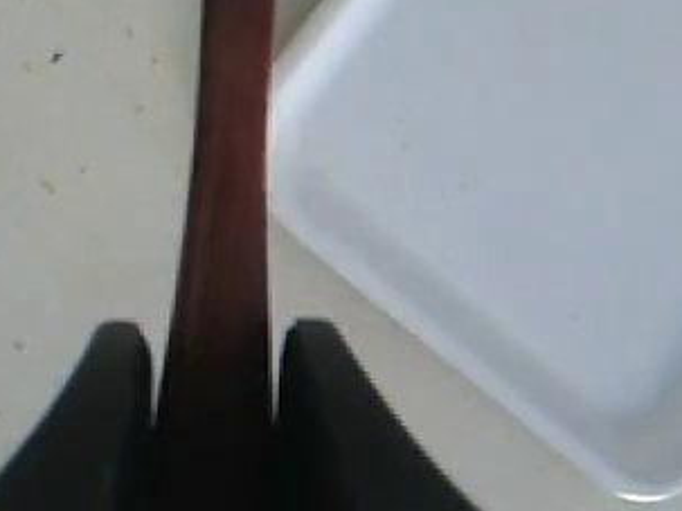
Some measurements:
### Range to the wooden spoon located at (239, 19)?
10.3cm.

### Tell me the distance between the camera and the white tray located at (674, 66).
35.6cm.

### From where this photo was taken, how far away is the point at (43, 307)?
29.3cm.

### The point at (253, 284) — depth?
10.3cm.

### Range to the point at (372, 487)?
8.8cm.

